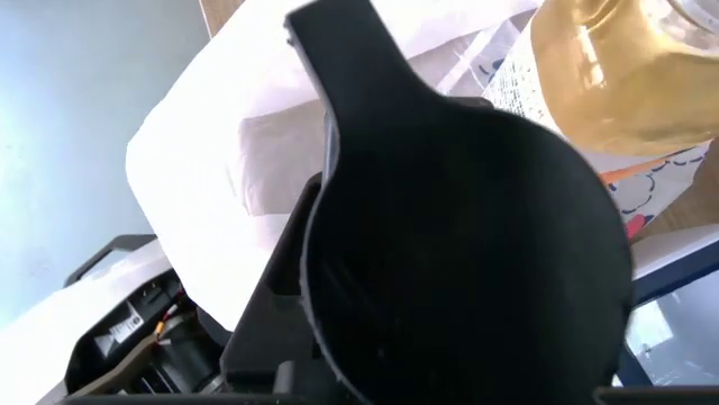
What distance separates the bottle at pixel (629, 79) from the bag at pixel (214, 146) in cm?
About 20.8 centimeters.
How far off is the spot at pixel (129, 259) from the spot at pixel (116, 163) in cm?
roughly 42.0 centimeters
depth of the bag at pixel (214, 146)
[cm]
22.7 centimeters, roughly.
Report the depth value at the spot at pixel (52, 201). [cm]
Estimated at 98.0 centimeters.
Determine the distance from the spot at pixel (220, 125) to the spot at pixel (52, 201). [cm]
Best guess: 105.9 centimeters.
